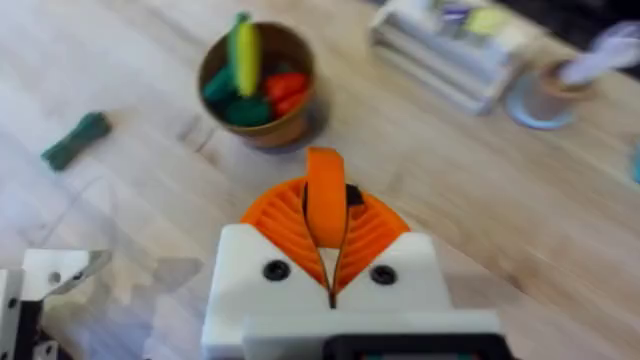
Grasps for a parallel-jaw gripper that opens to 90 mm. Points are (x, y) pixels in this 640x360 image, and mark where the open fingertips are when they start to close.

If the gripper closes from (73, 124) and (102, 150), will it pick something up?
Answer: Yes

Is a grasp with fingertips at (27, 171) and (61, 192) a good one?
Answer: No

